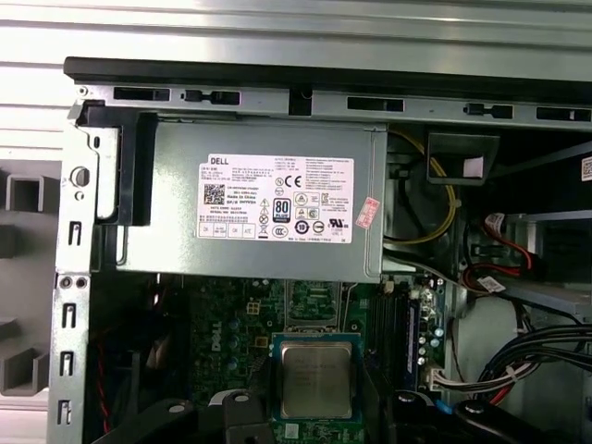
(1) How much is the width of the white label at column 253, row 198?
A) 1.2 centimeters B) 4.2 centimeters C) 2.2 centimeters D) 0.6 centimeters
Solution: B
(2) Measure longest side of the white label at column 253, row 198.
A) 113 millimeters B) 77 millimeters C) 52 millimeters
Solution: B
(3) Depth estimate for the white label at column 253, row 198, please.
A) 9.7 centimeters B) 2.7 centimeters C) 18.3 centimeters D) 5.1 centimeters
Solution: C
